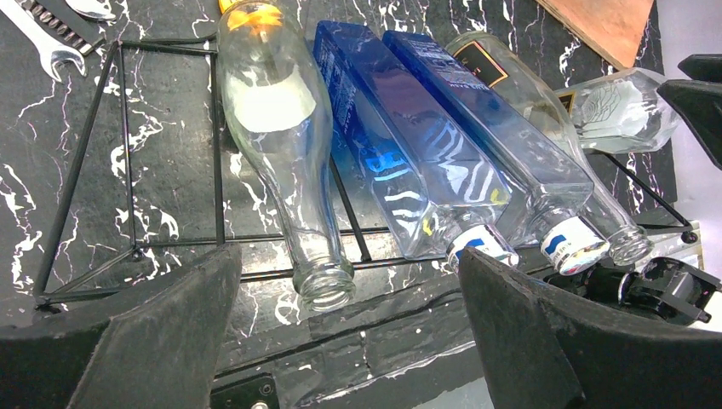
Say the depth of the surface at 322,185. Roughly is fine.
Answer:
Roughly 229 millimeters.
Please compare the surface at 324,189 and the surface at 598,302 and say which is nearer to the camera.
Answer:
The surface at 324,189.
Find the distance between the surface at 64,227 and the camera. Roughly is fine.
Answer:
Roughly 324 millimeters.
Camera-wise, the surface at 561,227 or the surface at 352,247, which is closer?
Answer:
The surface at 561,227.
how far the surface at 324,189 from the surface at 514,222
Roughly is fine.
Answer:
Roughly 122 millimeters.
